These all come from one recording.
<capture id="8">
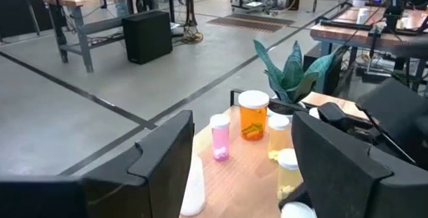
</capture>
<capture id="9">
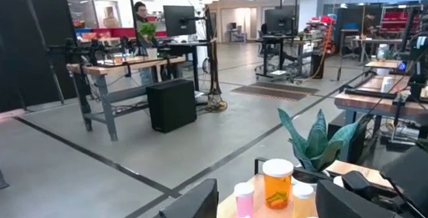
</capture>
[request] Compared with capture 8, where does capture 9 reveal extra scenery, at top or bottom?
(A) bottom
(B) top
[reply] B
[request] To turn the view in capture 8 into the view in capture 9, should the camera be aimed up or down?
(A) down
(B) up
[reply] B
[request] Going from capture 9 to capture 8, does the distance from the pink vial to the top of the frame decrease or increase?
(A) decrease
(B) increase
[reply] A
